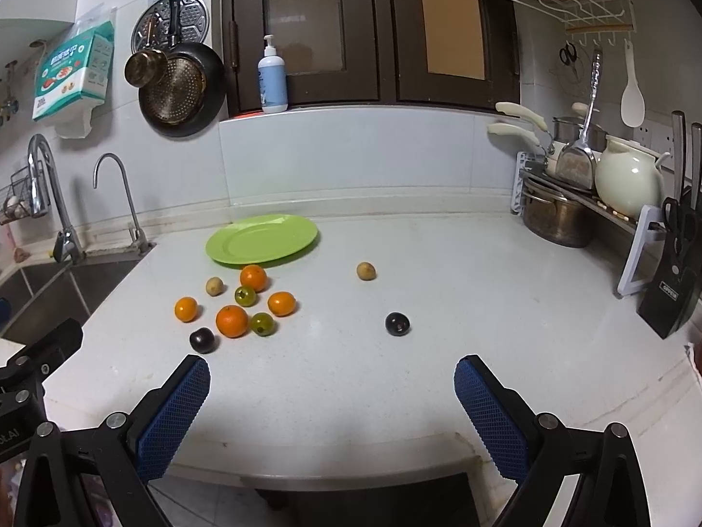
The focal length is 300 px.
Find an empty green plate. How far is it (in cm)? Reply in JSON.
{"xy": [262, 239], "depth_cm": 57.5}
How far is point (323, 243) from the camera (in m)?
0.557
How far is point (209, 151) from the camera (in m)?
0.603
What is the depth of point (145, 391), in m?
0.262
